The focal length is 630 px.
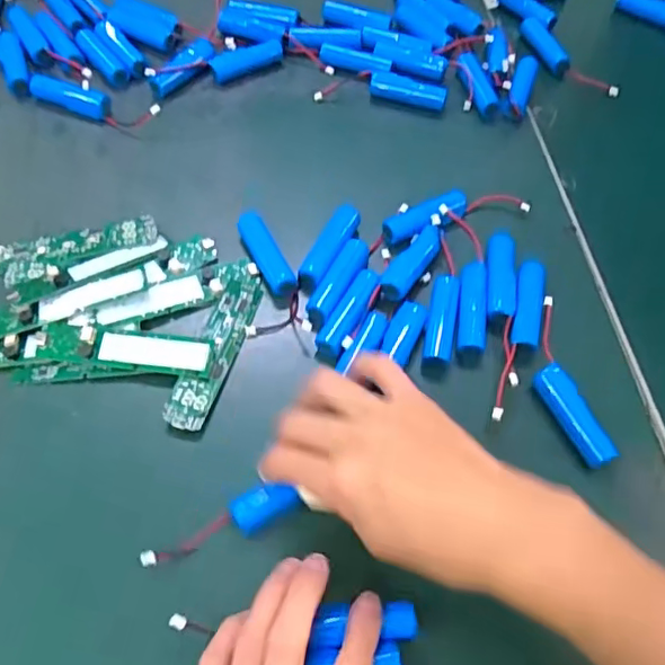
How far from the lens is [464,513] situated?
0.964 feet

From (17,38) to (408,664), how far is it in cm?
58.1

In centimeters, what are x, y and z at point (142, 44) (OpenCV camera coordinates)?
(-16.9, -25.7, 56.3)

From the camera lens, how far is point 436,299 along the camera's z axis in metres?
0.438

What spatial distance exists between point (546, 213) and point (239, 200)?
24.2 centimetres

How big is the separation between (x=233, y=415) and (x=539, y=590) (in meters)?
0.209

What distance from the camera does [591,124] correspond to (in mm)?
566

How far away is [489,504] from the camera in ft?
0.968

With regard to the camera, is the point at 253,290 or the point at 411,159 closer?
the point at 253,290

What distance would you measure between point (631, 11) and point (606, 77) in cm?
10.6

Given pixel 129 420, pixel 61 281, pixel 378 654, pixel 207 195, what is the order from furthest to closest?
1. pixel 207 195
2. pixel 61 281
3. pixel 129 420
4. pixel 378 654

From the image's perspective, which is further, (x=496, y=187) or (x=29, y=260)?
(x=496, y=187)

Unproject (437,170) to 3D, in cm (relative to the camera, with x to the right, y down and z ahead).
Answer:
(8.8, -13.5, 52.9)

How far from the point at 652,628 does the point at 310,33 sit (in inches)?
20.56

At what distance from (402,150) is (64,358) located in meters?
0.316

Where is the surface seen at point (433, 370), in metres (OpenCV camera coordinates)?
(0.068, 0.025, 0.425)

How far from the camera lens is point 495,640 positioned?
35.0cm

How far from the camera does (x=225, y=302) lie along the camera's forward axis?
17.29 inches

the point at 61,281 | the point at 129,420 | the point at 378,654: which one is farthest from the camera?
the point at 61,281

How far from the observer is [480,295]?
437 millimetres

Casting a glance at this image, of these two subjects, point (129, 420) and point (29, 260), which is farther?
point (29, 260)

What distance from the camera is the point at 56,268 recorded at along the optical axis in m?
0.440

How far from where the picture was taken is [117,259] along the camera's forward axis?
0.450 metres
